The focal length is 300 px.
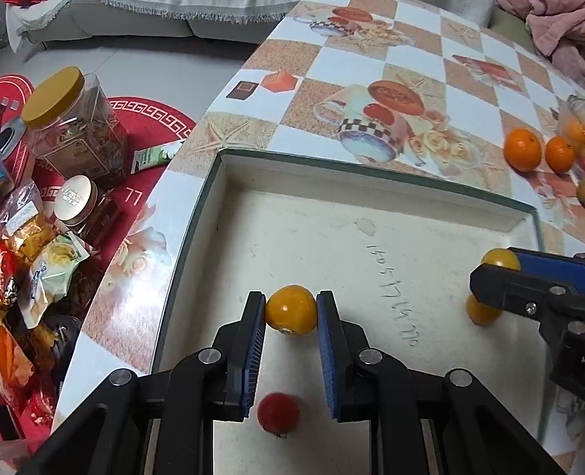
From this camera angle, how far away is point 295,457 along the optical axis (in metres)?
0.121

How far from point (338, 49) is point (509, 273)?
26.3 cm

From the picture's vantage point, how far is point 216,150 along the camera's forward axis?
0.199 m

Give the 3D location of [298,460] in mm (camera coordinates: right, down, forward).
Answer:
(3, 115, 120)

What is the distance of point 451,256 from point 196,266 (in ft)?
0.500

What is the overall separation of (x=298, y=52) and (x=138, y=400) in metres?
0.297

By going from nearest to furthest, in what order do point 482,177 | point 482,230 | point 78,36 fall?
point 482,230, point 482,177, point 78,36

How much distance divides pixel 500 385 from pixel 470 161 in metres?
0.169

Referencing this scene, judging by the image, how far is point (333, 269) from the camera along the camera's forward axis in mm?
163

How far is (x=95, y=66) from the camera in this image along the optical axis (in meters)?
1.124

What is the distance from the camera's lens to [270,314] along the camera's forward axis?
0.374 feet

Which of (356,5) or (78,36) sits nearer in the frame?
(356,5)

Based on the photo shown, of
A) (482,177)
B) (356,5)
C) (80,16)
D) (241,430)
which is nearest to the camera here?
(241,430)

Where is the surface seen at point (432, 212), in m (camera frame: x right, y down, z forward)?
(0.089, -0.015, 0.174)

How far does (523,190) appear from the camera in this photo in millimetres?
194

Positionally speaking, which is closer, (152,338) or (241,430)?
(241,430)

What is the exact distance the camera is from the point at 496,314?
0.447 ft

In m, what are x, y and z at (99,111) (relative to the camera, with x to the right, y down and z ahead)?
(-0.277, -0.177, 0.328)

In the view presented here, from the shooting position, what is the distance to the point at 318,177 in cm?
16.4

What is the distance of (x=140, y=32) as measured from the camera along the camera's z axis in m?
0.942

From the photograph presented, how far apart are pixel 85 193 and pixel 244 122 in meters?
0.265

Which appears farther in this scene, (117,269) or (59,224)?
(59,224)

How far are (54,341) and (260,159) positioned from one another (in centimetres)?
32.1
